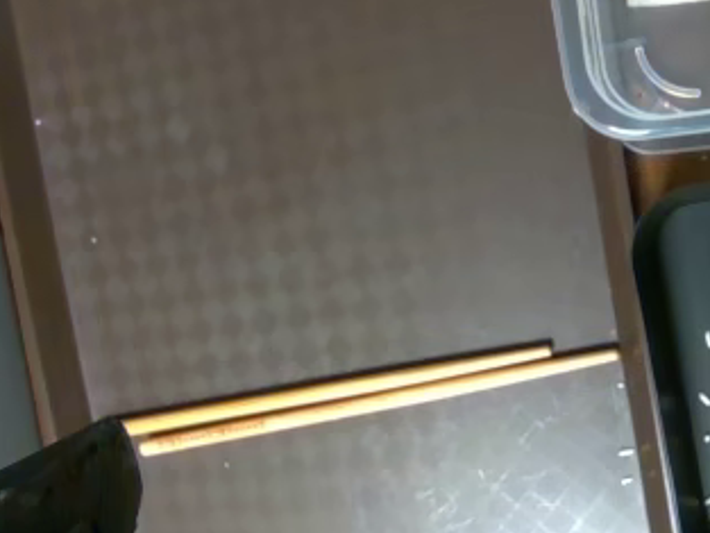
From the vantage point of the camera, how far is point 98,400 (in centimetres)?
40.1

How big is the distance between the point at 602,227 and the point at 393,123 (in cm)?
10.0

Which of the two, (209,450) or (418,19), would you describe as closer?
(418,19)

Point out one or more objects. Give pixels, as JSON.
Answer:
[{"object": "clear tub", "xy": [590, 32]}]

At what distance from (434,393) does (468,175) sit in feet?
0.318

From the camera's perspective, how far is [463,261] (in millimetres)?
313

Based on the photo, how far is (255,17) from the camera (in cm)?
33.7

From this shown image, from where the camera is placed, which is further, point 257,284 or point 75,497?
point 257,284

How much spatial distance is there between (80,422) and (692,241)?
1.024ft

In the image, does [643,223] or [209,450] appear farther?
[209,450]

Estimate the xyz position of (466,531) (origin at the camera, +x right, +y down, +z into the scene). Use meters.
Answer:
(0.050, 0.117, 0.330)

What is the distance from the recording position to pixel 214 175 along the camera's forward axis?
1.170 ft

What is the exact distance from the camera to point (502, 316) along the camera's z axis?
309 mm

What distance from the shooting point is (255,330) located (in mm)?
360

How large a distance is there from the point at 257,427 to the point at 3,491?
0.944ft

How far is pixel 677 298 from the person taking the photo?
278 millimetres

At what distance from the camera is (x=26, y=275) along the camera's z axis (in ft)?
1.332

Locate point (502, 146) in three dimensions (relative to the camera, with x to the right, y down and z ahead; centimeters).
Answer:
(6.1, -5.0, 29.9)
